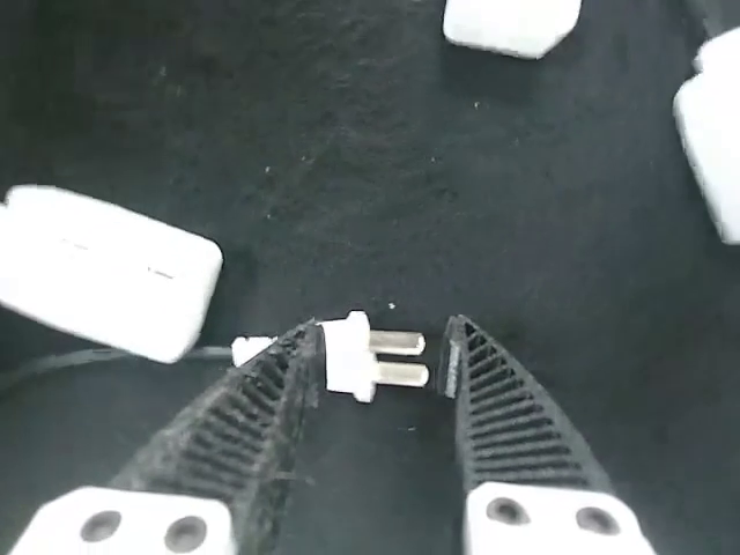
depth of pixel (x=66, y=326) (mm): 125
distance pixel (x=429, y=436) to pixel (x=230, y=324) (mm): 65
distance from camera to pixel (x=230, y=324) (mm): 144
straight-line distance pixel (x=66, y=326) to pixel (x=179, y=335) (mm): 27
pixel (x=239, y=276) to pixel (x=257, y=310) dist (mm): 10
